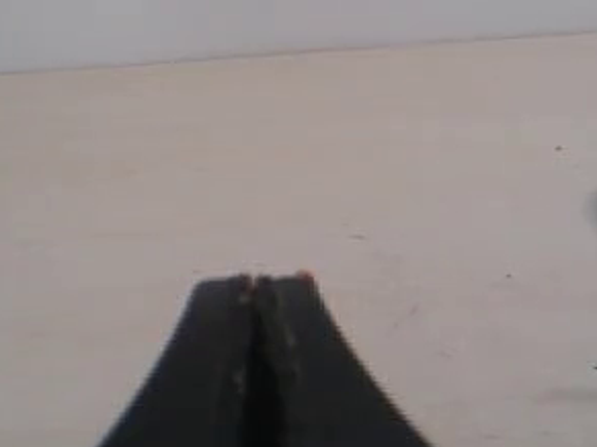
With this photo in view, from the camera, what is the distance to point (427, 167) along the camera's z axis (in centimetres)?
57.1

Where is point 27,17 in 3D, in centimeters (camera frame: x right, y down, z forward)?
(-18.3, -13.8, 66.4)

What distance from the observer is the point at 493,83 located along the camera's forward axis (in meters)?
0.658

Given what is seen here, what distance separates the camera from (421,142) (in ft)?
1.948

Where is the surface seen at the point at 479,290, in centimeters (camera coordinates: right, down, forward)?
(8.2, 3.0, 47.8)

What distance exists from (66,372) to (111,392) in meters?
0.025

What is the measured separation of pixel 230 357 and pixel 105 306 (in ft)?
1.260

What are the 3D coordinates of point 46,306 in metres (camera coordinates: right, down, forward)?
(-0.117, 0.038, 0.472)

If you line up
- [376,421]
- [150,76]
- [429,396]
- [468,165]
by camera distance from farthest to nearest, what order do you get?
[150,76] → [468,165] → [429,396] → [376,421]

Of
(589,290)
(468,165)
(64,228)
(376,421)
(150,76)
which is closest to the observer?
(376,421)

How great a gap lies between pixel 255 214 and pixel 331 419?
17.61 inches

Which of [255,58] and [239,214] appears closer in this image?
[239,214]

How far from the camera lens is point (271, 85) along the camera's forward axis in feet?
2.178

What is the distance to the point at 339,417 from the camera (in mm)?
87

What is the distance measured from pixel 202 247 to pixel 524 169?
18.7 cm

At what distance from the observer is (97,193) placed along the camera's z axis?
0.553 metres

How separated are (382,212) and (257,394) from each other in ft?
1.434

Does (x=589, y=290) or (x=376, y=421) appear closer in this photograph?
(x=376, y=421)

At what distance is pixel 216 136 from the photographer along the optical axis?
1.989ft

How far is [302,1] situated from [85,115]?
17.1 cm

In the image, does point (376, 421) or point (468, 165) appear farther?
point (468, 165)

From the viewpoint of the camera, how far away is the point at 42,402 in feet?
1.380

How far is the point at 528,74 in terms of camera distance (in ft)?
2.184
